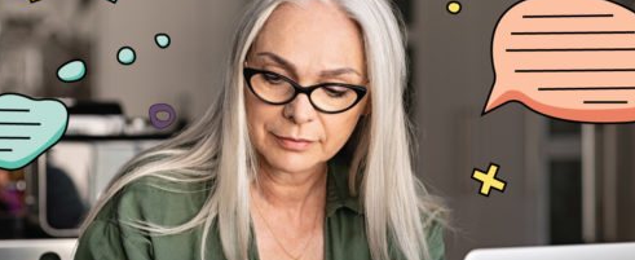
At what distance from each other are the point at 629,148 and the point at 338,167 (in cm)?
259

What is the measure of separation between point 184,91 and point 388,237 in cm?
759

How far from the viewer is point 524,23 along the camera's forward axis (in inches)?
71.0

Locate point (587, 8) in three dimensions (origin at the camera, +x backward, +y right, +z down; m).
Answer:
(-1.82, 0.36, -0.16)

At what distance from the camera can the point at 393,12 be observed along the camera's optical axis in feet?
6.38

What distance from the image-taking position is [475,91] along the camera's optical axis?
5.67m

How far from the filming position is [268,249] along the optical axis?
2.00 meters

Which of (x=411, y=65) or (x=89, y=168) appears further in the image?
(x=411, y=65)

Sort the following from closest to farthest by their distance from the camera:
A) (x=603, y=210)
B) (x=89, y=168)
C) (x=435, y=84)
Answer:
1. (x=89, y=168)
2. (x=603, y=210)
3. (x=435, y=84)

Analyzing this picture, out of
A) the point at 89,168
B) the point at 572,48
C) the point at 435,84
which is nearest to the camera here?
the point at 572,48

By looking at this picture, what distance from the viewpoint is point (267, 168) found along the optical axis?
200 centimetres

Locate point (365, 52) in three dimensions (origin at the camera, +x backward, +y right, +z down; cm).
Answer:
(-189, 7, -11)

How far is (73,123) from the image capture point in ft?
11.1

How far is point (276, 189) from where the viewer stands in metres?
2.02

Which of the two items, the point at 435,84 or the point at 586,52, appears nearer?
the point at 586,52

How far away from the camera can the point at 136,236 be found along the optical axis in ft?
6.21

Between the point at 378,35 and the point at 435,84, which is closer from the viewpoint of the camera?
the point at 378,35

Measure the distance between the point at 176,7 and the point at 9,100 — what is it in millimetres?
7905

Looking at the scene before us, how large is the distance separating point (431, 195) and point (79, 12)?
7.45 m

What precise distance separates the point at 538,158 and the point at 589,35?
3.43m

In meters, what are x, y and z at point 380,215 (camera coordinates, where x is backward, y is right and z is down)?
(-2.01, 0.09, 0.12)

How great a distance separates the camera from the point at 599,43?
1.82 meters

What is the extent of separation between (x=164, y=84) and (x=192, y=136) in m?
7.56
